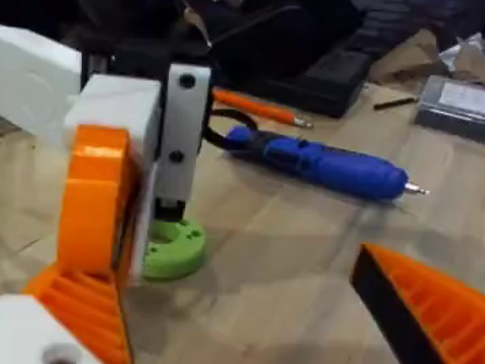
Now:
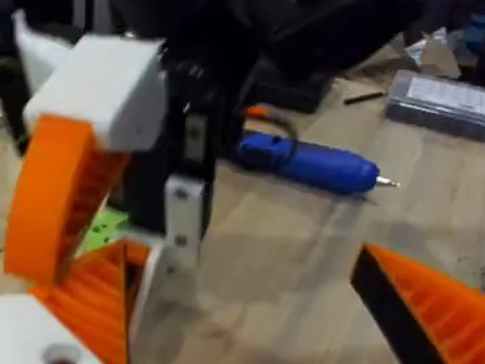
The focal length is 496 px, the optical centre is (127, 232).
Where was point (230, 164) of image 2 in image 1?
[256, 167]
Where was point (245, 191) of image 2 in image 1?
[271, 194]
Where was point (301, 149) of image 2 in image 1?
[328, 154]
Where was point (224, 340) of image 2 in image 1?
[245, 341]
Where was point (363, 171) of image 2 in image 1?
[390, 177]
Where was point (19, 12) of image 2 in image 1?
moved
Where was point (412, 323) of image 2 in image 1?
on the gripper
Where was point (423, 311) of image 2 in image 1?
on the gripper
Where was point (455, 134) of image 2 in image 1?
out of view
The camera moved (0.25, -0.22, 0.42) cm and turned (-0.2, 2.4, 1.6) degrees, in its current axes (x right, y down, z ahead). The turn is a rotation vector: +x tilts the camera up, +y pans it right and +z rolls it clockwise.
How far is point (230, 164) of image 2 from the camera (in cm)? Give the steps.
Match in image 1: (256, 167)
Lens distortion: small
With the camera's turn undone = (256, 167) rotated by (0.2, -2.4, -1.6) degrees = (232, 163)
Parallax in x = 232 − 230 = 2 px, too small to triangulate
Depth by eye ≈ 60.9 cm
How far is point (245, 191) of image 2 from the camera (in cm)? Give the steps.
Match in image 1: (271, 194)
Lens distortion: small
With the camera's turn undone = (271, 194) rotated by (0.2, -2.4, -1.6) degrees = (248, 189)
Parallax in x = 248 − 245 = 3 px, too small to triangulate
Depth by eye ≈ 56.1 cm
